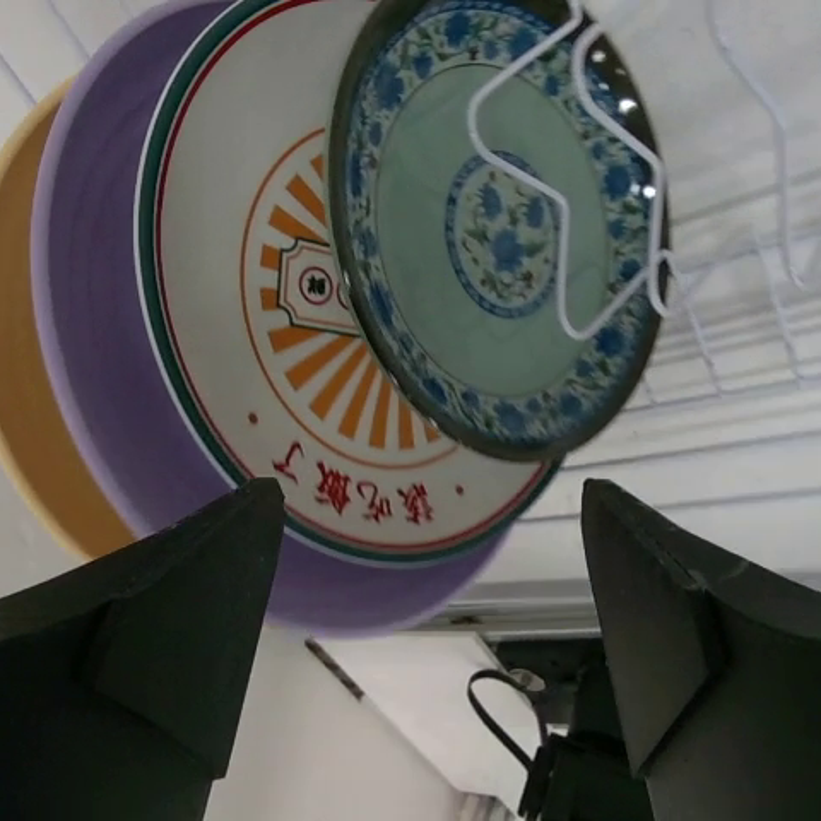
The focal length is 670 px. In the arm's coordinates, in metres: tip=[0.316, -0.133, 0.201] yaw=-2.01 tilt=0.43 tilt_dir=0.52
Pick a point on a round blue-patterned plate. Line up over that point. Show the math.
Round blue-patterned plate: pixel (445, 243)
Where the gripper would land: (539, 299)
Offset right in the image ≈ -0.026 m
Offset up in the image ≈ 0.024 m
Image right, in the arm's axes = (cos(yaw), sin(yaw)) = (cos(-2.01), sin(-2.01)) = (-0.425, -0.905)
Image up, in the arm's axes = (-sin(yaw), cos(yaw)) = (0.905, -0.425)
Move = offset right × image right + offset up × image up = -0.026 × (-0.425, -0.905) + 0.024 × (0.905, -0.425) = (0.033, 0.013) m
Goal = tip + move = (0.316, -0.133) + (0.033, 0.013) = (0.349, -0.120) m
Length of the move = √(0.033² + 0.013²) = 0.035 m
Lined up to begin with (within 0.02 m)? 0.035 ≥ 0.02, so no
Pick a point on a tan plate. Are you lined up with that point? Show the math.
Tan plate: pixel (35, 448)
Where the gripper would land: (539, 299)
Offset right in the image ≈ -0.105 m
Offset up in the image ≈ -0.006 m
Image right, in the arm's axes = (cos(yaw), sin(yaw)) = (cos(-2.01), sin(-2.01)) = (-0.425, -0.905)
Image up, in the arm's axes = (-sin(yaw), cos(yaw)) = (0.905, -0.425)
Move = offset right × image right + offset up × image up = -0.105 × (-0.425, -0.905) + (-0.006) × (0.905, -0.425) = (0.039, 0.098) m
Goal = tip + move = (0.316, -0.133) + (0.039, 0.098) = (0.355, -0.035) m
Length of the move = √(0.039² + 0.098²) = 0.105 m
Lined up (within 0.02 m)? 0.105 ≥ 0.02, so no
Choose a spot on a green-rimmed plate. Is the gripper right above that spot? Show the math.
Green-rimmed plate: pixel (283, 392)
Where the gripper would land: (539, 299)
Offset right in the image ≈ -0.056 m
Offset up in the image ≈ -0.005 m
Image right, in the arm's axes = (cos(yaw), sin(yaw)) = (cos(-2.01), sin(-2.01)) = (-0.425, -0.905)
Image up, in the arm's axes = (-sin(yaw), cos(yaw)) = (0.905, -0.425)
Move = offset right × image right + offset up × image up = -0.056 × (-0.425, -0.905) + (-0.005) × (0.905, -0.425) = (0.019, 0.053) m
Goal = tip + move = (0.316, -0.133) + (0.019, 0.053) = (0.335, -0.080) m
Length of the move = √(0.019² + 0.053²) = 0.056 m
Lined up (within 0.02 m)? 0.056 ≥ 0.02, so no
